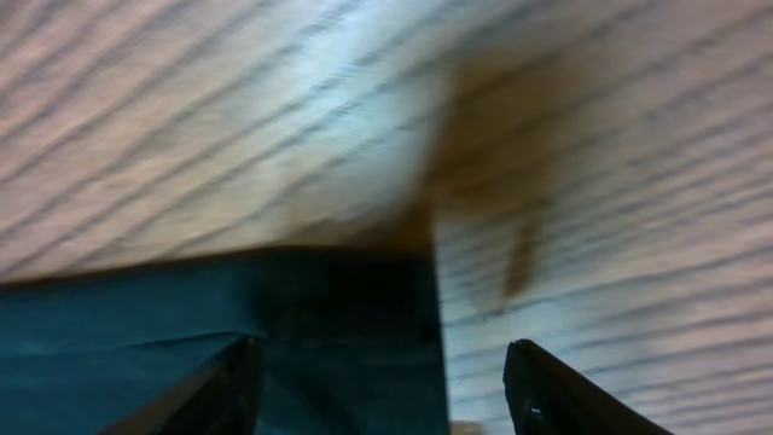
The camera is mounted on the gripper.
Relative to the gripper, the black fabric near (111, 334) is on the left.
The remaining forward travel before the fingers are even with the black fabric near (111, 334) is 3 centimetres.
